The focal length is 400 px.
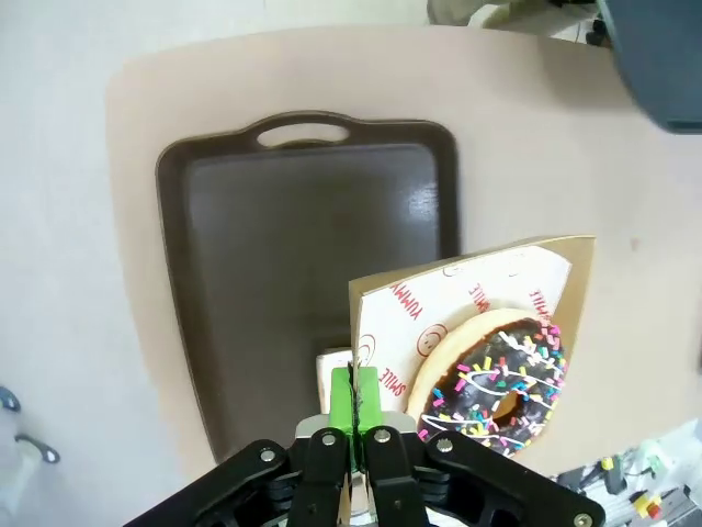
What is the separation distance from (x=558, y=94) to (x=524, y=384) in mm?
347

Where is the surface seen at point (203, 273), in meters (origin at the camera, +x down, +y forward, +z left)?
(0.005, 0.389, 0.151)

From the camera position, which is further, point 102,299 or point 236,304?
point 102,299

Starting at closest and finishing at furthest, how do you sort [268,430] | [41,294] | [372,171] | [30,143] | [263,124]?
[263,124]
[372,171]
[268,430]
[30,143]
[41,294]

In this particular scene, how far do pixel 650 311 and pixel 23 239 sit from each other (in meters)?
1.795

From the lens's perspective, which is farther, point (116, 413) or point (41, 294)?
point (116, 413)

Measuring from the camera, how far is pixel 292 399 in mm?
429

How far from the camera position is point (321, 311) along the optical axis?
40.4 centimetres

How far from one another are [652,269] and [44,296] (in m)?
1.751

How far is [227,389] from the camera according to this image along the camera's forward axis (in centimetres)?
42.4

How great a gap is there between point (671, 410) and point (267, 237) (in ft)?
2.274

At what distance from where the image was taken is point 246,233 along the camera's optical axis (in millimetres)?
381

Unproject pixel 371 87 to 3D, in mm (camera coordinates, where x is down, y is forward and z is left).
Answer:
(-175, 356, -20)

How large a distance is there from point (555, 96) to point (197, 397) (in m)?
0.513

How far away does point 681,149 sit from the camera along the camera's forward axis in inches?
14.86

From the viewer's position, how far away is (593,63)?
35.2 centimetres

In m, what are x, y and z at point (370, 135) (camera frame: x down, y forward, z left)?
(-0.123, 0.354, -0.018)

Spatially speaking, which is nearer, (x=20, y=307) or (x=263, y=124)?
(x=263, y=124)

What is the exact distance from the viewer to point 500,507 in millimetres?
79

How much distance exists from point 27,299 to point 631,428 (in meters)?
1.861

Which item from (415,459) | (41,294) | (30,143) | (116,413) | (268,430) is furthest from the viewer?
(116,413)

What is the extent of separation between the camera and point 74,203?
1124 mm

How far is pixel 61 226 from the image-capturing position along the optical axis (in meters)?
1.139
